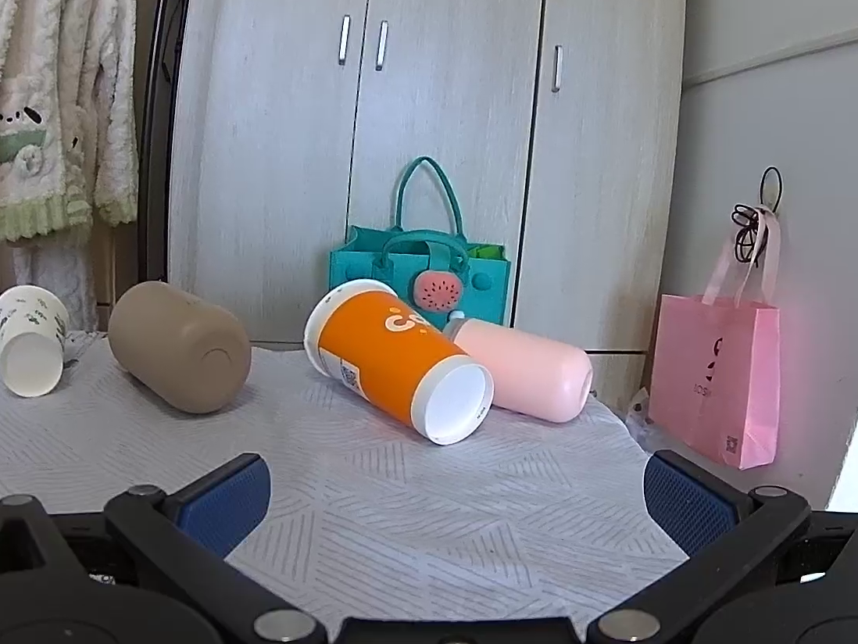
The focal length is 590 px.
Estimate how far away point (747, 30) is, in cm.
96.1
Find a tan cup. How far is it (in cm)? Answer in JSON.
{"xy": [179, 346], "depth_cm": 34.6}
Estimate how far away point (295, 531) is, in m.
0.267
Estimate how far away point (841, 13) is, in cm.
68.4
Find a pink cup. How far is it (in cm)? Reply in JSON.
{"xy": [523, 362], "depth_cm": 43.4}
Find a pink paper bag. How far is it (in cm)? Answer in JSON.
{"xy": [718, 380], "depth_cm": 92.2}
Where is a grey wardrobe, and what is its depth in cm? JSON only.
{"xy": [433, 79], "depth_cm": 106.9}
